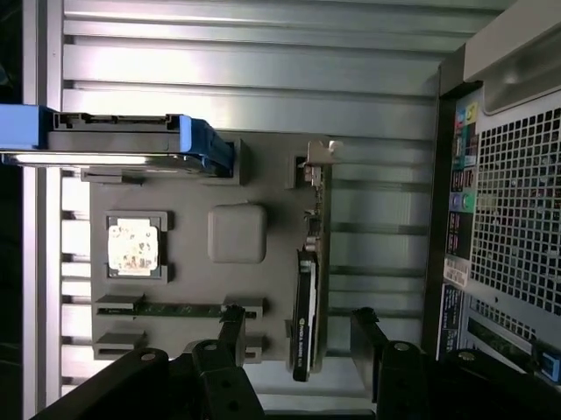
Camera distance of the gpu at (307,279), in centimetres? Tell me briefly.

The gpu at (307,279) is at a depth of 23.9 centimetres.

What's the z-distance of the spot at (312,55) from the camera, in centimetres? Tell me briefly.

The distance from the camera to the spot at (312,55) is 30.7 centimetres.

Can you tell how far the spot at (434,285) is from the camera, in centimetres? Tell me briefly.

Relative to the camera, the spot at (434,285) sits at a depth of 30.4 centimetres.

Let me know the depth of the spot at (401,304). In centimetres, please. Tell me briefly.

The depth of the spot at (401,304) is 32.2 centimetres.

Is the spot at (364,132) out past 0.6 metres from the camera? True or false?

False.

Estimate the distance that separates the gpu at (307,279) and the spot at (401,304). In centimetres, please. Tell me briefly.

The real-world distance between the gpu at (307,279) and the spot at (401,304) is approximately 13.2 centimetres.

